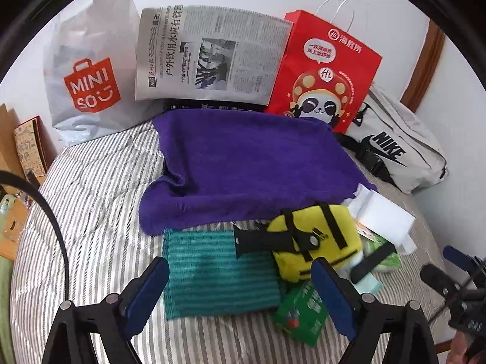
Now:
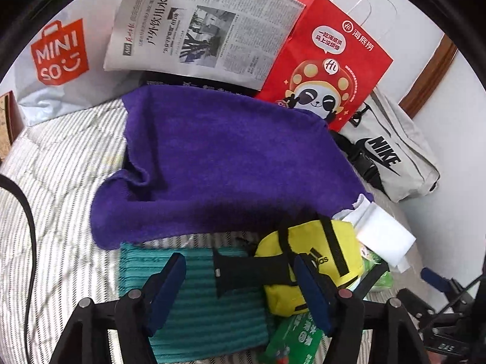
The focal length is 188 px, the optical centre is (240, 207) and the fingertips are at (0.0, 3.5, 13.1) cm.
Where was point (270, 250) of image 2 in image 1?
[278, 227]
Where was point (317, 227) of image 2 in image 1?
[317, 211]
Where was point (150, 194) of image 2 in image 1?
[185, 194]
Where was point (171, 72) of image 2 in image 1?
[190, 97]
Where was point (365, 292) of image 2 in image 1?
[369, 267]
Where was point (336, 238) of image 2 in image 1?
[334, 218]
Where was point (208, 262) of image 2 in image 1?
[230, 239]
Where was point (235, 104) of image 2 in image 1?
[248, 120]
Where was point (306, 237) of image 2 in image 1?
[308, 219]
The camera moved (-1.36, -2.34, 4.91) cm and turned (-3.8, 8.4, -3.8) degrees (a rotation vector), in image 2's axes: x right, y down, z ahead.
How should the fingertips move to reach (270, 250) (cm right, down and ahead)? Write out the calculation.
In image 1: (278, 227)
Lens distortion: small
Without the rotation = (278, 227) rotated by (3.8, -8.4, 3.8) degrees = (249, 216)
Shift in y = 216 − 250 = -34 px
Pixels from centre = 216 − 207 = 9 px
Depth = (focal length × move down − pixels from centre × move ahead) / shift = (188 × (-2.34) − 9 × 4.91) / (-34) = (-439.92 − 44.19) / (-34) = -484.11 / (-34) = 14.2 cm
Right of the camera = (x − centre x) × depth / focal length = (270 − 240) × 14.2 / 188 = 2.3 cm
Down from the camera = (y − centre y) × depth / focal length = (250 − 207) × 14.2 / 188 = 3.2 cm
From the fingertips = (right, down, depth) − fingertips = (2.3, 3.2, 14.2) − (0.0, 3.5, 13.1) = (2.3, -0.3, 1.1) cm
If I closed now, would that point be between the fingertips? maybe
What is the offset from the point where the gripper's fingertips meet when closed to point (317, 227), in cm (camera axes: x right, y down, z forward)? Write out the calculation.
In image 1: (317, 211)
Lens distortion: small
Without the rotation = (317, 211) rotated by (3.8, -8.4, 3.8) degrees = (286, 203)
Shift in x = 286 − 317 = -31 px
Pixels from centre = 286 − 240 = 46 px
Depth = (focal length × move right − pixels from centre × move ahead) / shift = (188 × (-1.36) − 46 × 4.91) / (-31) = (-255.68 − 225.86) / (-31) = -481.54 / (-31) = 15.5 cm
Right of the camera ≈ 6.8 cm
Down from the camera ≈ 1.8 cm
From the fingertips = (right, down, depth) − fingertips = (6.8, 1.8, 15.5) − (0.0, 3.5, 13.1) = (6.8, -1.7, 2.4) cm
If I closed now, would that point be between the fingertips? no
